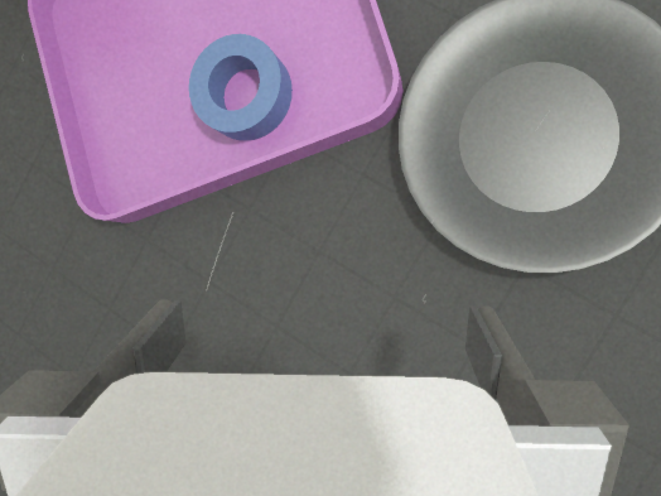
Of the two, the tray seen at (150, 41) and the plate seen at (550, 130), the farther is the tray.
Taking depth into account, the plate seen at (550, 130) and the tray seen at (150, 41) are 25.3 cm apart.
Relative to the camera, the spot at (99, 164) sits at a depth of 31.6 cm.
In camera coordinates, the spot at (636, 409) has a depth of 22.8 cm.
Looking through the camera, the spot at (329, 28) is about 27.7 cm away.
